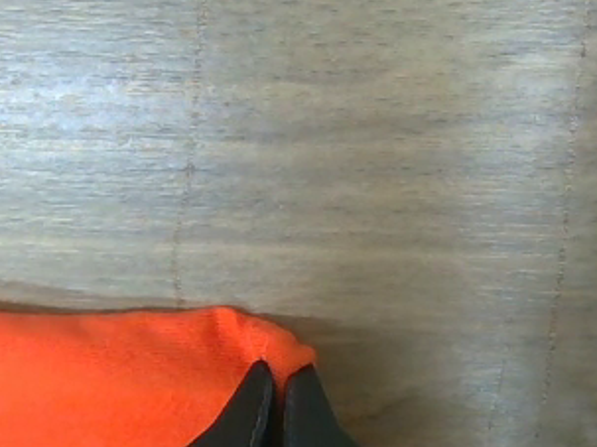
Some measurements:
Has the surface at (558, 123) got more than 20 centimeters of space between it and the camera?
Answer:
no
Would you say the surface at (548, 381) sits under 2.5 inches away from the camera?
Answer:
no
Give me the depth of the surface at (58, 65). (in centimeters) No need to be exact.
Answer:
about 15 centimeters
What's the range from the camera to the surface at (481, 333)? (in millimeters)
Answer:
about 149 millimeters
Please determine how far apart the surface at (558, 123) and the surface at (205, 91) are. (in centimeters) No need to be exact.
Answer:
about 7 centimeters
